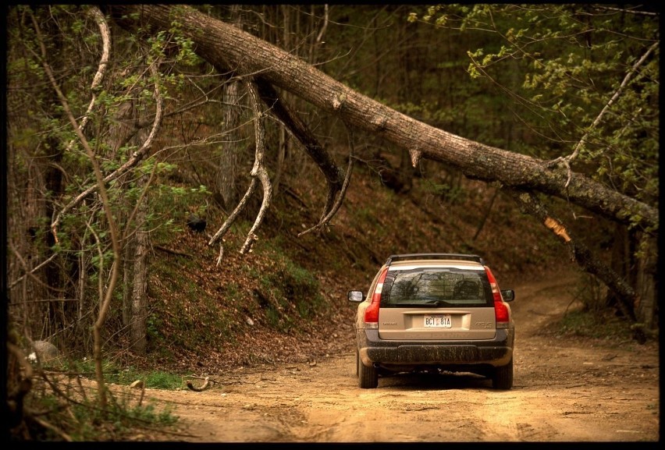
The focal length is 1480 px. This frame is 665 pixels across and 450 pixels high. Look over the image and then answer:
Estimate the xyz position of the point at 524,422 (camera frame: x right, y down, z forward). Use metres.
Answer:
(2.00, 2.05, 15.38)

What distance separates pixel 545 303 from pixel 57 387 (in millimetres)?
32168

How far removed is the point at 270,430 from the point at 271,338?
647 inches

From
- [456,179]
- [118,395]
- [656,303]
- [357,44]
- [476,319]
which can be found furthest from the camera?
[456,179]

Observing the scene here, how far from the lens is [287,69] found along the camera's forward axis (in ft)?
79.4

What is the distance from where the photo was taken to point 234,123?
34.1 metres

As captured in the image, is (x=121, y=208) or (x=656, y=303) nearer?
(x=121, y=208)

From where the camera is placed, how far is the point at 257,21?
4037 centimetres

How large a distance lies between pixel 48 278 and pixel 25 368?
31.4 ft

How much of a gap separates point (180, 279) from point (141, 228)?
8709mm

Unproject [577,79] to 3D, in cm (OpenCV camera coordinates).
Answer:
(326, -193, 1969)

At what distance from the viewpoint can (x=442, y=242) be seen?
2270 inches

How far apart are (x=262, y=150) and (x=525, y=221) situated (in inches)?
1827

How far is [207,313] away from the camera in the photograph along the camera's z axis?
94.1 feet

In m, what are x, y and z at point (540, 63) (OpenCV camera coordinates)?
(2.88, -2.24, 20.48)

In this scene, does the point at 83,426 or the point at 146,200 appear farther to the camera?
the point at 146,200

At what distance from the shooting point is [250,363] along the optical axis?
26.7 meters

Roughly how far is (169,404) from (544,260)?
4652 centimetres

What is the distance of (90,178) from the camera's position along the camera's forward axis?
19.4 meters

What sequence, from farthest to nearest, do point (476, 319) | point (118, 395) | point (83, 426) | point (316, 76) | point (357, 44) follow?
1. point (357, 44)
2. point (316, 76)
3. point (476, 319)
4. point (118, 395)
5. point (83, 426)

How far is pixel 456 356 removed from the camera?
19.8 meters

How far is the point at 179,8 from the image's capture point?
22.3 metres

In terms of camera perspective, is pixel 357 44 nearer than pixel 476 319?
No
